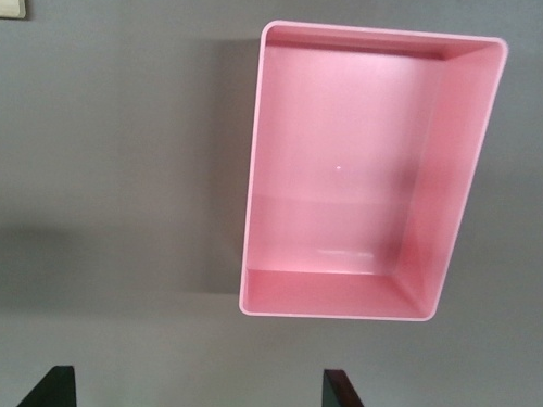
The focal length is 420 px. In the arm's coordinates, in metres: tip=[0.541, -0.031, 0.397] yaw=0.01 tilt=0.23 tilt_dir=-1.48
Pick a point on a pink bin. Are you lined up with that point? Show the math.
Pink bin: at (371, 116)
Spot straight below the gripper: (212, 167)
Offset right in the picture ≈ 0.199 m
Offset up in the picture ≈ 0.061 m
Picture right, in the arm's axes = (cos(yaw), sin(yaw)) = (cos(0.01), sin(0.01)) = (1.000, 0.010)
Picture up, in the arm's axes = (-sin(yaw), cos(yaw)) = (-0.010, 1.000)
Move = offset right · picture right + offset up · picture up = 0.199 · (1.000, 0.010) + 0.061 · (-0.010, 1.000) = (0.198, 0.063) m
Goal = tip + move = (0.541, -0.031) + (0.198, 0.063) = (0.739, 0.032) m
Distance to move = √(0.198² + 0.063²) = 0.208 m
Lined up (within 0.02 m)? 0.208 ≥ 0.02, so no
